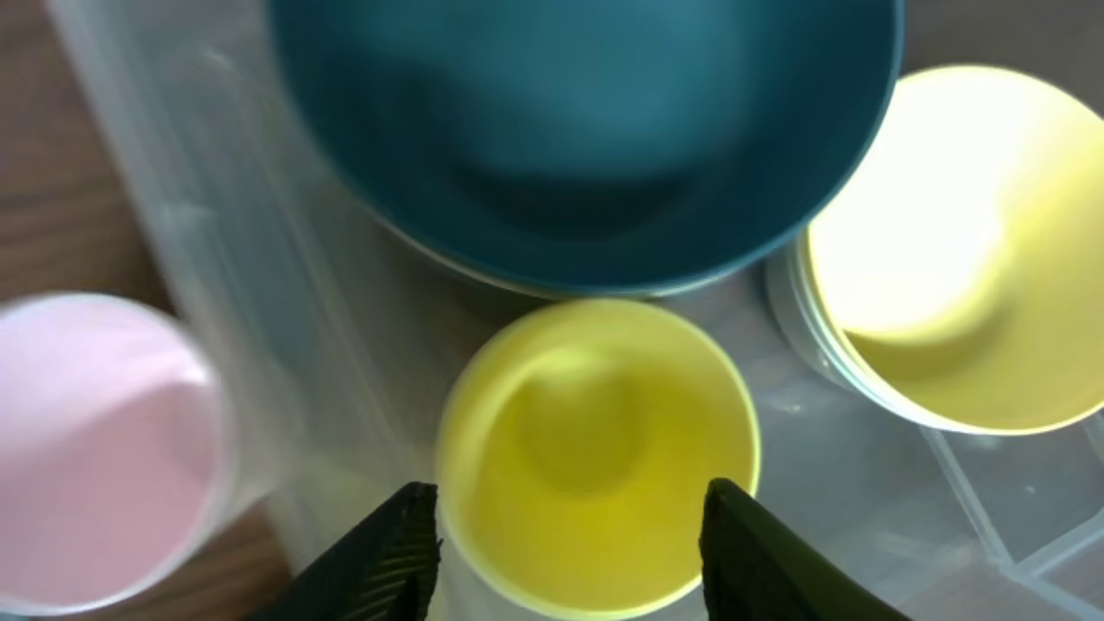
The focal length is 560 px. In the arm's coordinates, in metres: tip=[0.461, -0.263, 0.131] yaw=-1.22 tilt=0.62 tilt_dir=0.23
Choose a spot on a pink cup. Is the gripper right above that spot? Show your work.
Pink cup: at (95, 451)
Spot straight below the gripper: (527, 455)
Error right in the image: about -0.137 m
Error up in the image: about 0.001 m
Image right, in the arm's axes = (cos(yaw), sin(yaw)) = (cos(-1.22), sin(-1.22)) = (0.344, -0.939)
Image up, in the arm's axes = (-sin(yaw), cos(yaw)) = (0.939, 0.344)
Move = error right * image right + error up * image up = -0.137 * (0.344, -0.939) + 0.001 * (0.939, 0.344) = (-0.046, 0.129) m
Target = tip + move = (0.461, -0.263) + (-0.046, 0.129) = (0.415, -0.134) m
Length of the move = sqrt((-0.046)^2 + 0.129^2) = 0.137 m
Lined up (within 0.02 m)? 0.137 >= 0.02, so no
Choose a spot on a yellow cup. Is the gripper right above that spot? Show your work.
Yellow cup: at (594, 451)
Spot straight below the gripper: (527, 455)
Error right in the image: about 0.023 m
Error up in the image: about 0.001 m
Image right, in the arm's axes = (cos(yaw), sin(yaw)) = (cos(-1.22), sin(-1.22)) = (0.344, -0.939)
Image up, in the arm's axes = (-sin(yaw), cos(yaw)) = (0.939, 0.344)
Move = error right * image right + error up * image up = 0.023 * (0.344, -0.939) + 0.001 * (0.939, 0.344) = (0.009, -0.021) m
Target = tip + move = (0.461, -0.263) + (0.009, -0.021) = (0.470, -0.284) m
Length of the move = sqrt(0.009^2 + (-0.021)^2) = 0.023 m
Lined up (within 0.02 m)? 0.023 >= 0.02, so no
